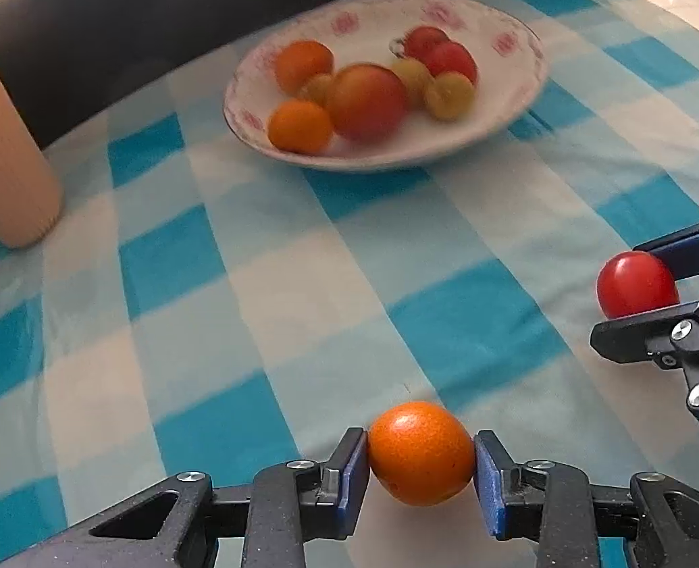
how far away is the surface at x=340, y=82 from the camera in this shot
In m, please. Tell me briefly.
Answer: The distance from the camera to the surface at x=340, y=82 is 0.244 meters.
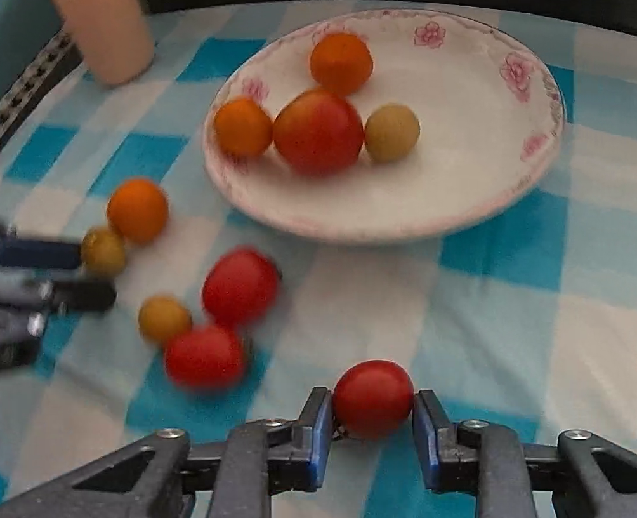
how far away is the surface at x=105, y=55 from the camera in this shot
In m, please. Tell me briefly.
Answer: The distance from the camera to the surface at x=105, y=55 is 0.324 meters.
